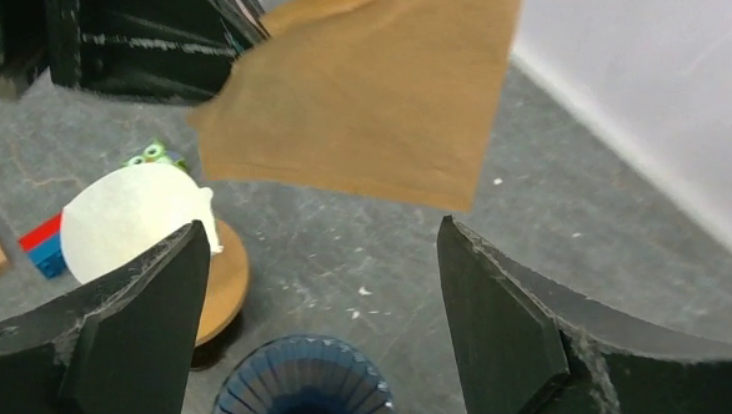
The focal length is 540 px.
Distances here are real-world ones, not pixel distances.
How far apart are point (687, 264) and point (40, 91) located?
0.769 m

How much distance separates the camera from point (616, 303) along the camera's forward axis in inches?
21.25

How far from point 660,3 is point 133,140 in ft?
1.941

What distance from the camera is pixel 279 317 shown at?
0.510 metres

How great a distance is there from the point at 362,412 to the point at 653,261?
39.8 cm

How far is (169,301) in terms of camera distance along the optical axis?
0.110 metres

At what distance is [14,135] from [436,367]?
0.544 metres

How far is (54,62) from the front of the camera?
0.536 ft

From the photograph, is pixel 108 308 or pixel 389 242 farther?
pixel 389 242

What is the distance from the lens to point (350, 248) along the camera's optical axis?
55.5 cm

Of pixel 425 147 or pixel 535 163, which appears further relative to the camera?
pixel 535 163

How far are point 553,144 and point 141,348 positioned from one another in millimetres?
621

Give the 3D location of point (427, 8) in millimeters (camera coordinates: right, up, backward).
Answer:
(17, 55, -147)

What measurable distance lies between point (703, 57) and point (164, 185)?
1.713 feet

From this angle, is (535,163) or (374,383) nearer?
(374,383)

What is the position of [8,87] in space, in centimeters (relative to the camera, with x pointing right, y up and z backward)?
(-10.7, 3.5, -15.1)

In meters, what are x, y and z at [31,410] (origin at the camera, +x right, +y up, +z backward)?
(-0.038, -0.023, -0.060)

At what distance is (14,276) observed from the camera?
20.20 inches

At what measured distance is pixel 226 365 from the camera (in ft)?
1.580

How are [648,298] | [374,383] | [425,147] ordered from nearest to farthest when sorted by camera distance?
[425,147]
[374,383]
[648,298]

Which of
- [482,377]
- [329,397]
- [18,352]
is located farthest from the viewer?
[329,397]

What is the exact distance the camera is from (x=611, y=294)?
0.545m

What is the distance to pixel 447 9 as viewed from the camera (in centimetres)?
14.7
